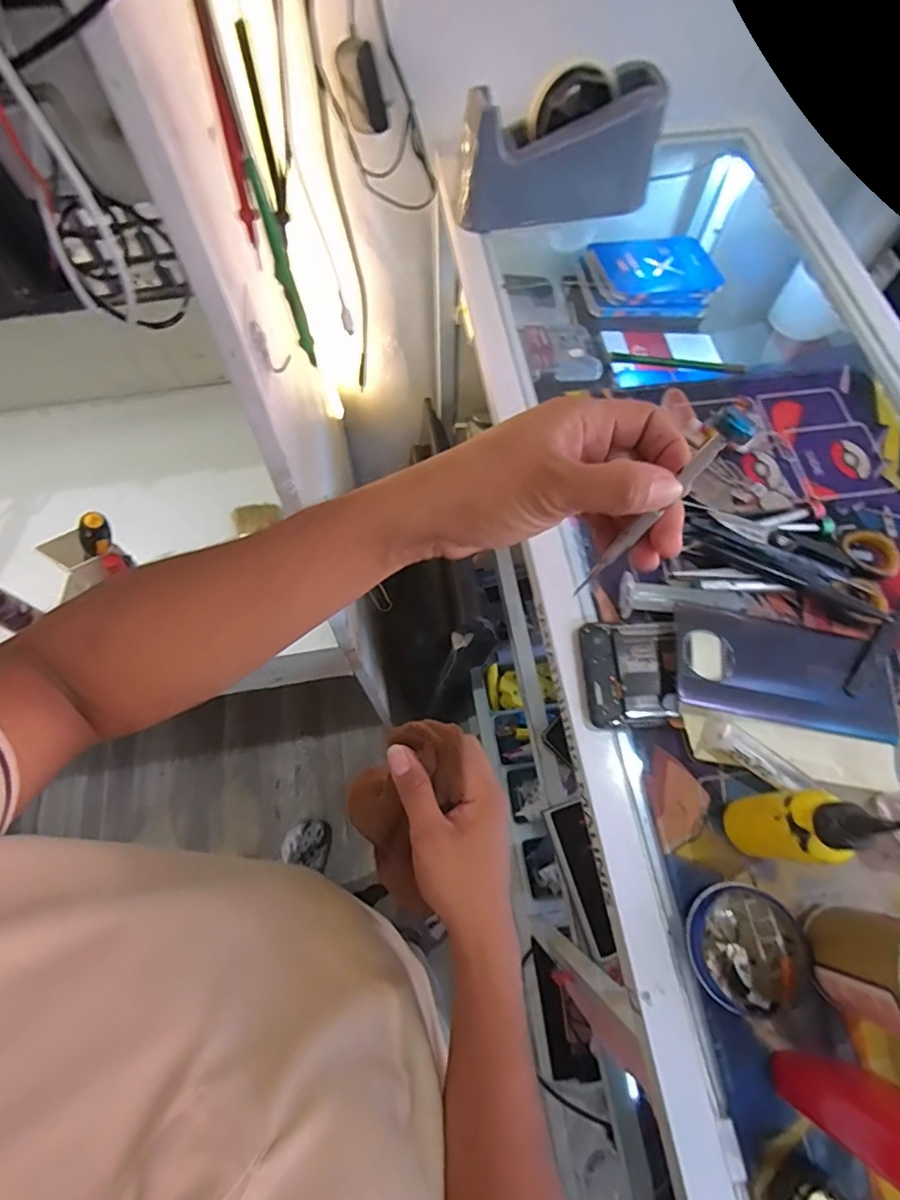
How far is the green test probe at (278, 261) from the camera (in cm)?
34.7
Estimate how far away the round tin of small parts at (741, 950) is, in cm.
31.4
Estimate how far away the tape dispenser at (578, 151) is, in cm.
53.6
